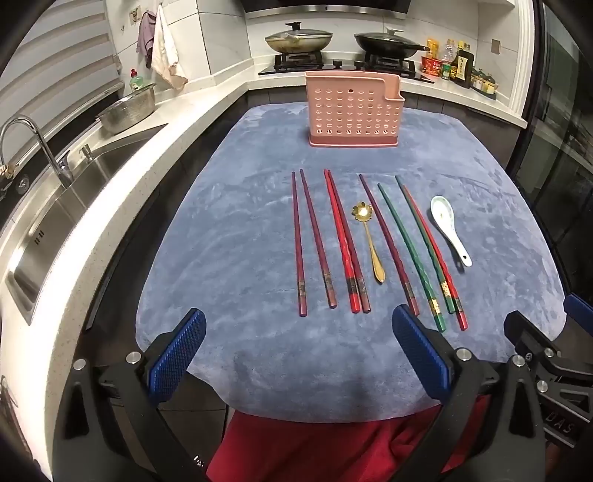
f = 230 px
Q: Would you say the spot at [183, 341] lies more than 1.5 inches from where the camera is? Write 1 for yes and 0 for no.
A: 1
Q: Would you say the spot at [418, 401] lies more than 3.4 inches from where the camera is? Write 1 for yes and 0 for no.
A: 1
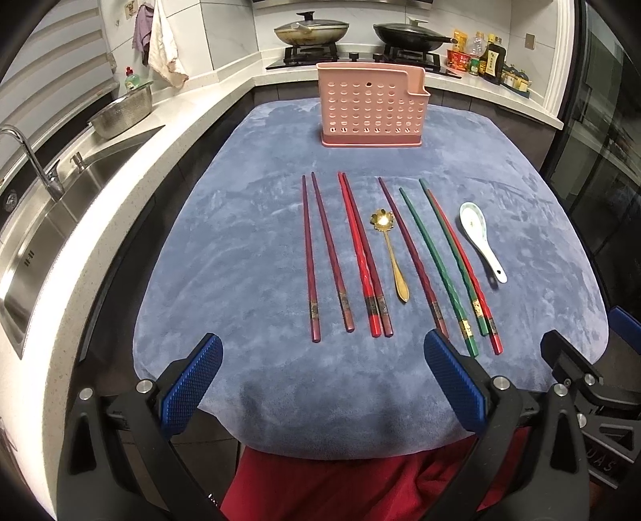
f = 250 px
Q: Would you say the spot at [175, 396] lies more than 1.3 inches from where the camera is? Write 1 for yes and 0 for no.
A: 1
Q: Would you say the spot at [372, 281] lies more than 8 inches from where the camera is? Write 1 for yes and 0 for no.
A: 1
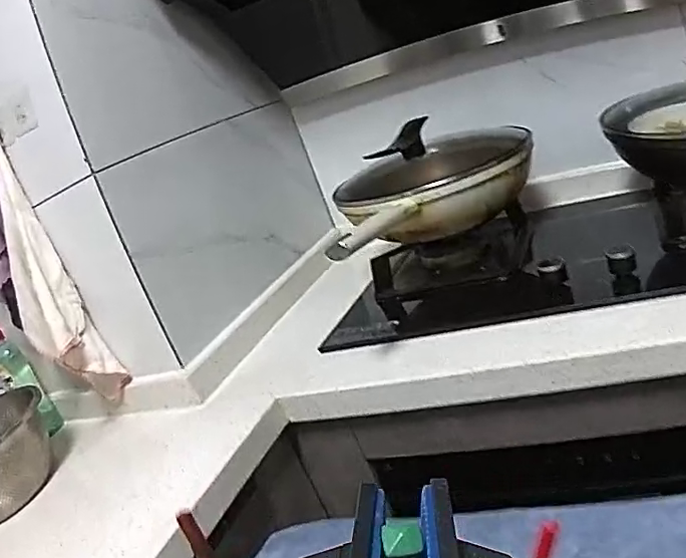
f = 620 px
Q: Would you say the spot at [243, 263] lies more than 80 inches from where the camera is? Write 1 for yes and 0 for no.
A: 0
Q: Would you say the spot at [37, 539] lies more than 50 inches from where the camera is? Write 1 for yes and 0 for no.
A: 0
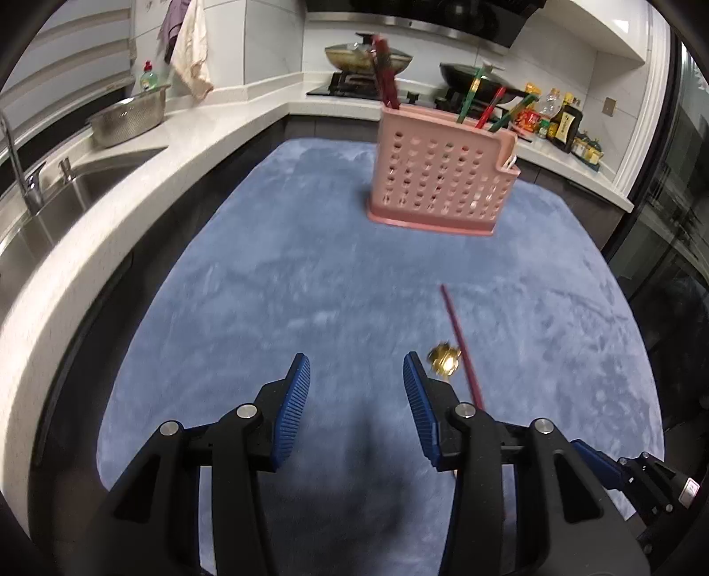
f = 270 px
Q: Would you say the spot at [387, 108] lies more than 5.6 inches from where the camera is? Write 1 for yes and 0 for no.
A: 1
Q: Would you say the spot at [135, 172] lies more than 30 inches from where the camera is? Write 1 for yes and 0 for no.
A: 0
